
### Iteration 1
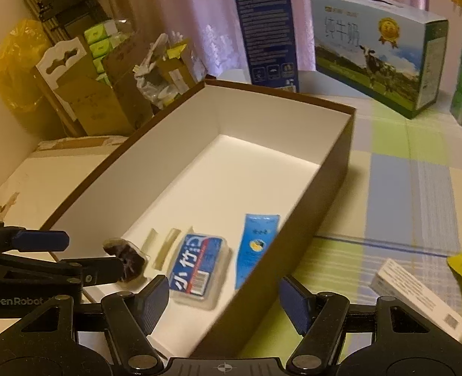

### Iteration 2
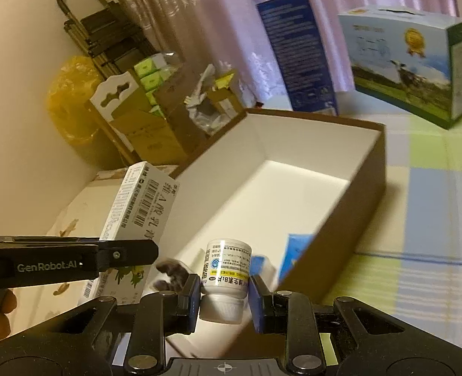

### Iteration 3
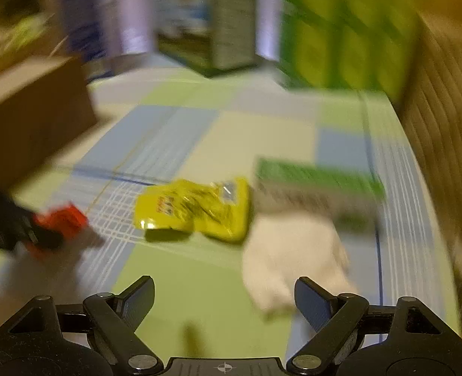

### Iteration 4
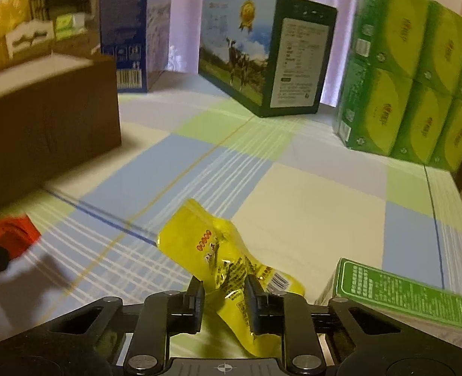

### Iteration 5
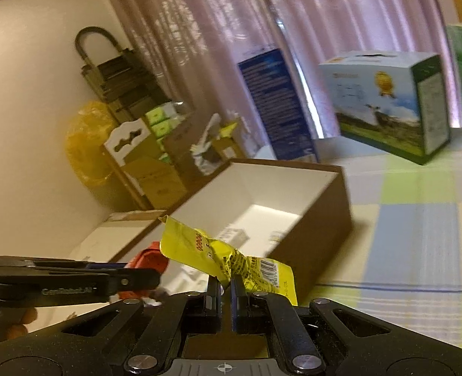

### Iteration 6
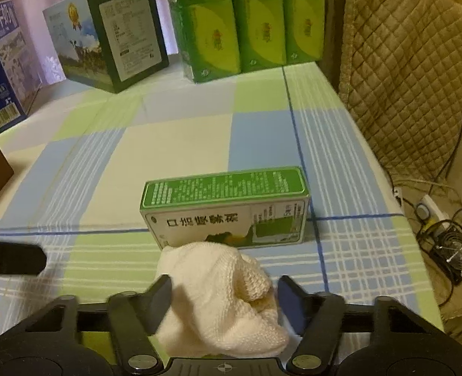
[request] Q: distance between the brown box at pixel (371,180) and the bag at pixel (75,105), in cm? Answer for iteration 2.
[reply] 139.8
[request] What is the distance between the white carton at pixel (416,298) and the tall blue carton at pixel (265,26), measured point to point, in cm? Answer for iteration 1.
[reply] 44.1
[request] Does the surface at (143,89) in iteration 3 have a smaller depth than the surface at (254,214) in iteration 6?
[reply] nope
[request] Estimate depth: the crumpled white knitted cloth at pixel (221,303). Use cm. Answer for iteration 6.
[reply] 12.4
